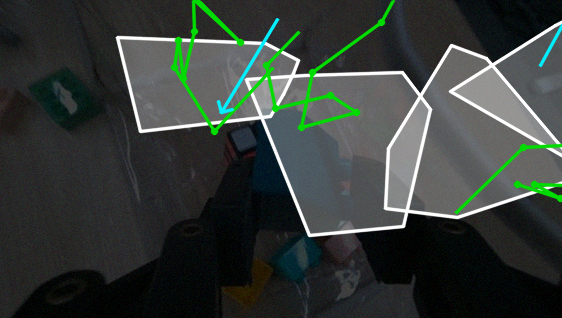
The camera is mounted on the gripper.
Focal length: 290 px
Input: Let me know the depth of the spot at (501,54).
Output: Maybe 132.6 centimetres.
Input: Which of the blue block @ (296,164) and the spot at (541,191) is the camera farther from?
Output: The spot at (541,191) is deeper.
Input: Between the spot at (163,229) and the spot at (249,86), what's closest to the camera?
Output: It's the spot at (163,229).
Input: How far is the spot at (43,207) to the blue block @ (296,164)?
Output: About 22.0 centimetres apart.
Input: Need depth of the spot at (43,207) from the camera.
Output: Estimated at 21.0 centimetres.
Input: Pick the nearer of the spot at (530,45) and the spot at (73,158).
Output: Should be the spot at (73,158).
